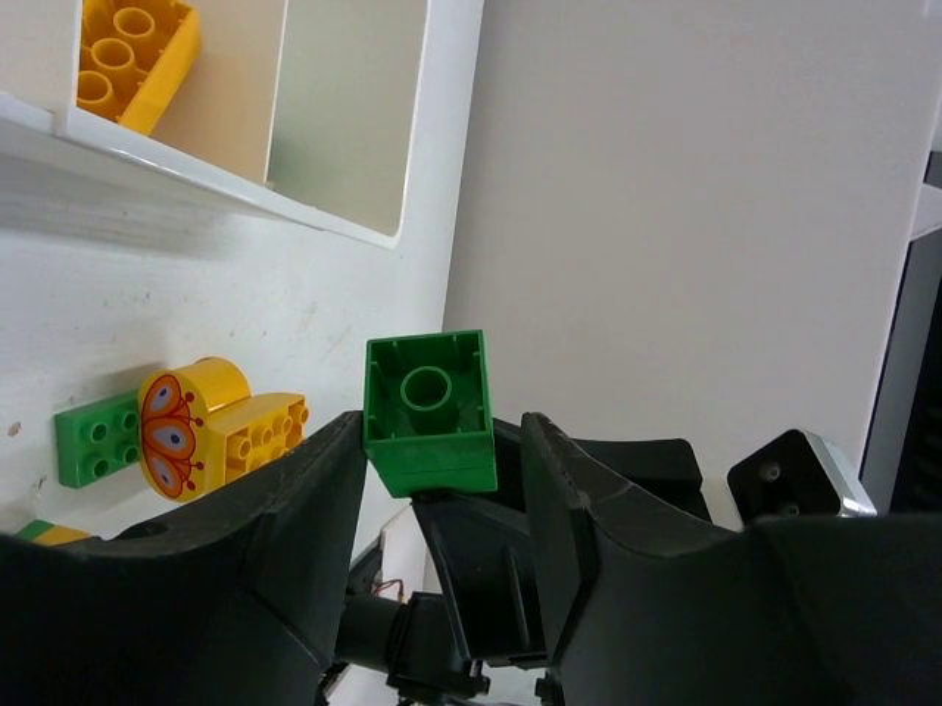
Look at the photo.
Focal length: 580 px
If the robot picked up the yellow lego at (142, 44), would it need to carry it left or right to reach the small green square plastic brick at (427, 405)? Format: JSON
=> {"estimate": "right"}
Seen from the wrist camera, is moving the small green square plastic brick at (427, 405) toward the yellow-orange lego at (208, 433) a move to the right or to the left? Format: JSON
=> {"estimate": "left"}
Camera-relative depth: does the small green square plastic brick at (427, 405) move closer or farther to get to the yellow-orange lego at (208, 433)? Format: JSON
=> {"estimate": "farther"}
Is the small green square plastic brick at (427, 405) narrow enough for fingers limited to a 1.6 cm opening? Format: JSON
=> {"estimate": false}
Looking at the picture, is the yellow lego at (142, 44) down or up from the small green square plastic brick at (427, 405)? Just say which. Format: JSON
=> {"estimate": "up"}
Is the yellow-orange lego at (208, 433) down or up from the yellow lego at (142, 44), going by the image? Format: JSON
=> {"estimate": "down"}
